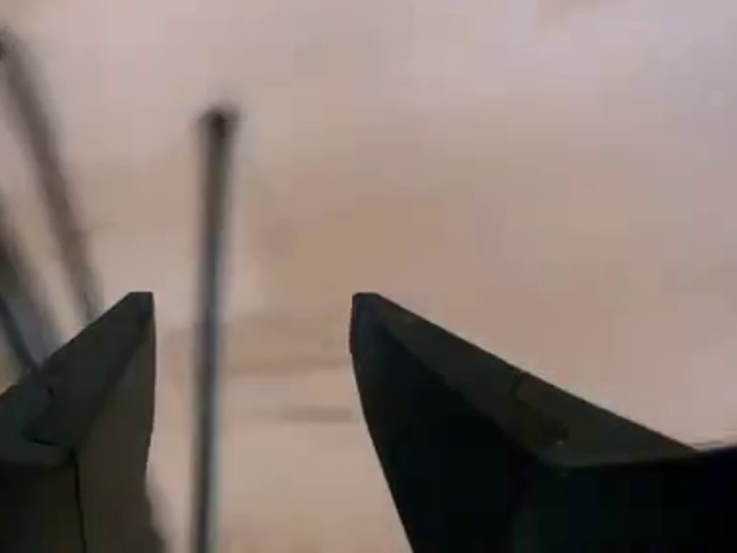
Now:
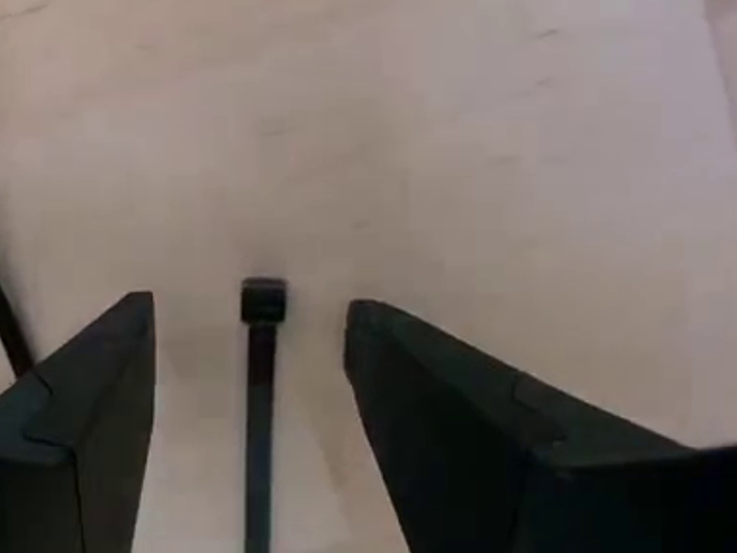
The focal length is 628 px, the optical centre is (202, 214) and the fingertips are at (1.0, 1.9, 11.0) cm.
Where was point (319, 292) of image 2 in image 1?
[262, 111]
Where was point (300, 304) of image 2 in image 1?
[249, 120]
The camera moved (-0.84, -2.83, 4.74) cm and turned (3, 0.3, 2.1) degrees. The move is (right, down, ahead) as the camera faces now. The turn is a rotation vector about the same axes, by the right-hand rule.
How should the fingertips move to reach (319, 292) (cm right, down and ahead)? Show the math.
Match in image 1: (262, 111)
Lens distortion: small
Corrected for the turn = (262, 111) rotated by (-3, -0.3, -2.1) degrees = (255, 142)
Parallax in y = 142 - 292 = -150 px
Pixels from centre = 142 - 214 = -72 px
Depth = (focal length * move down - pixels from centre * move ahead) / parallax = (628 * (-2.83) - (-72) * 4.74) / (-150) = (-1777.24 - (-341.28)) / (-150) = -1435.96 / (-150) = 9.6 cm
Right of the camera = (x - centre x) * depth / focal length = (319 - 202) * 9.6 / 628 = 1.8 cm
Down from the camera = (y - centre y) * depth / focal length = (292 - 214) * 9.6 / 628 = 1.2 cm
From the fingertips = (right, down, depth) - fingertips = (1.8, 1.2, 9.6) - (1.0, 1.9, 11.0) = (0.8, -0.7, -1.4) cm
Is that point where the fingertips would close? maybe
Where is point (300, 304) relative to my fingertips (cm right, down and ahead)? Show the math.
Match in image 1: (249, 120)
Lens distortion: small
Corrected for the turn = (249, 120) rotated by (-3, -0.3, -2.1) degrees = (243, 152)
Parallax in y = 152 - 304 = -152 px
Pixels from centre = 152 - 214 = -62 px
Depth = (focal length * move down - pixels from centre * move ahead) / parallax = (628 * (-2.83) - (-62) * 4.74) / (-152) = (-1777.24 - (-293.88)) / (-152) = -1483.36 / (-152) = 9.8 cm
Right of the camera = (x - centre x) * depth / focal length = (300 - 202) * 9.8 / 628 = 1.5 cm
Down from the camera = (y - centre y) * depth / focal length = (304 - 214) * 9.8 / 628 = 1.4 cm
From the fingertips = (right, down, depth) - fingertips = (1.5, 1.4, 9.8) - (1.0, 1.9, 11.0) = (0.5, -0.5, -1.2) cm
Is that point where the fingertips would close? yes
